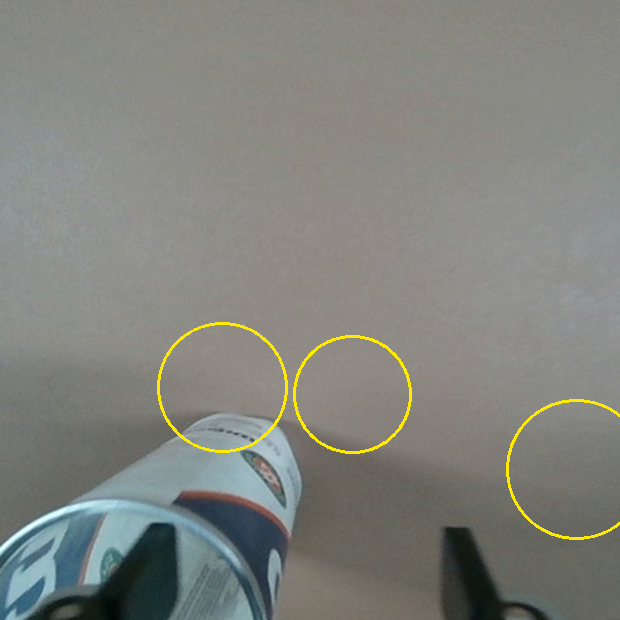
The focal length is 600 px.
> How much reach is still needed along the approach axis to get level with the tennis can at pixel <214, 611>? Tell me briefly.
Roughly 0.5 inches ahead of the tips.
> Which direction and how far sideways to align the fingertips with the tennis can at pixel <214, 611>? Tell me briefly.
1.2 inches to the left, more or less.
